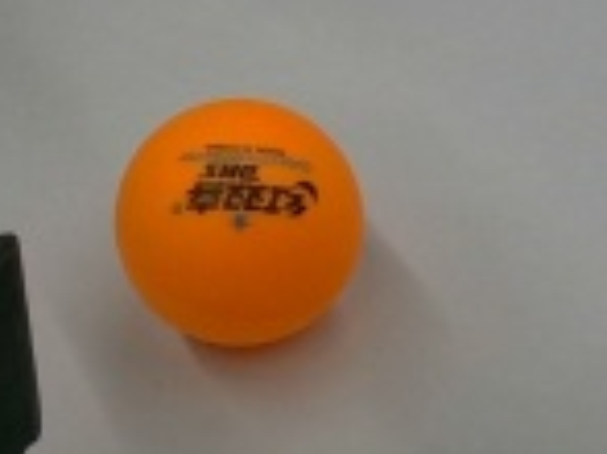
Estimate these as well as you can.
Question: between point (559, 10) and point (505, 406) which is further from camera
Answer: point (559, 10)

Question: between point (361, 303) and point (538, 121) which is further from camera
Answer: point (538, 121)

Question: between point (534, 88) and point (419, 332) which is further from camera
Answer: point (534, 88)

